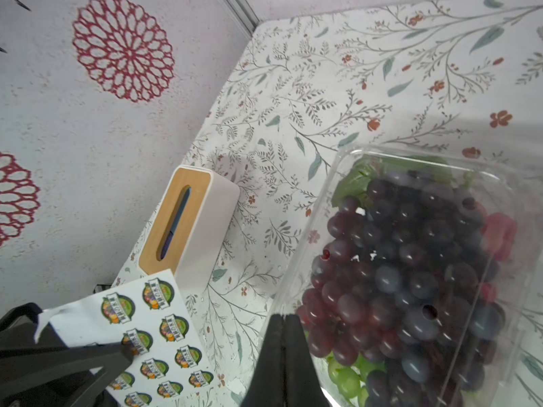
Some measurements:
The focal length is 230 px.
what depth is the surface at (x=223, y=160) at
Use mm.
Approx. 450 mm
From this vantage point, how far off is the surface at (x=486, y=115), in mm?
Approx. 208 mm
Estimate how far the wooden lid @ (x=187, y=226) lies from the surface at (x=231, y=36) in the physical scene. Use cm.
Approx. 49.6 cm
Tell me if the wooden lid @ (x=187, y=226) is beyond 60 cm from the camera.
No
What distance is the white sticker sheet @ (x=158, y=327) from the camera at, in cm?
Approx. 15.4 cm
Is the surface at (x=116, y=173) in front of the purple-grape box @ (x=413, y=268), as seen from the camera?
No
